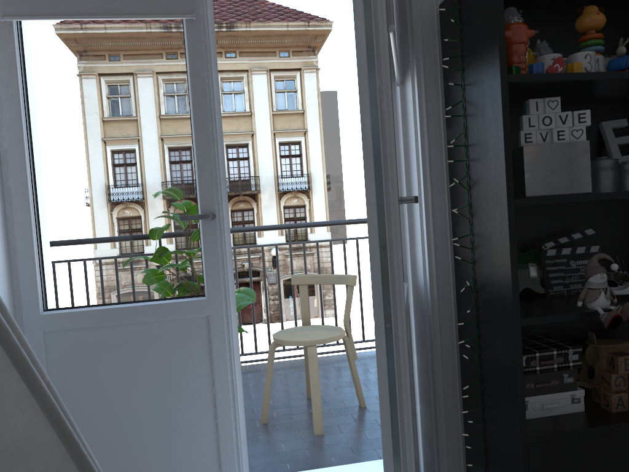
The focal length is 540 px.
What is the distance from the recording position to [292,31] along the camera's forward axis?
2340 centimetres

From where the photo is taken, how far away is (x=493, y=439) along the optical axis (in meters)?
1.52

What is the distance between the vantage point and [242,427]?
183 centimetres

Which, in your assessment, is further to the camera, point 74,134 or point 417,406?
point 417,406

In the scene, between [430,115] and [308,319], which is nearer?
[430,115]

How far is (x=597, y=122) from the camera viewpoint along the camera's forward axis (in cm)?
175

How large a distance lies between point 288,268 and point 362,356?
2027 centimetres

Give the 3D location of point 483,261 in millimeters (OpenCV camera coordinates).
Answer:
(465, 58, 1498)

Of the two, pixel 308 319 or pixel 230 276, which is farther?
pixel 308 319

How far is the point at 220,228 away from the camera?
175 cm

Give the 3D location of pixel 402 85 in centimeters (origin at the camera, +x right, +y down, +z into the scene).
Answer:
(29, -51, 179)

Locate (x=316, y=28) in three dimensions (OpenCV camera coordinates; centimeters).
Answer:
(7, -913, 2349)

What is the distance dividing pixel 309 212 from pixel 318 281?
21.4m

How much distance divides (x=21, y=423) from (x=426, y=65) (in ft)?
4.65

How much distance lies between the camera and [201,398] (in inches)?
69.3

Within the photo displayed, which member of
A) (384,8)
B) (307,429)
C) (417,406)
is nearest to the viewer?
(384,8)

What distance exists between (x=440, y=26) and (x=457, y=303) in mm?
849

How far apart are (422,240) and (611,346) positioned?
661 mm

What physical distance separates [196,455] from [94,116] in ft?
3.68

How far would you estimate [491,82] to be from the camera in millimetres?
1384

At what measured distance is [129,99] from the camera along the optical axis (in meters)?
1.70

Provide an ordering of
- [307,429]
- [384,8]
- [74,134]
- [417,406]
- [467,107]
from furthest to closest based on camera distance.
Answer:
[307,429] > [417,406] > [74,134] > [467,107] > [384,8]

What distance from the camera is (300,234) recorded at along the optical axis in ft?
80.3
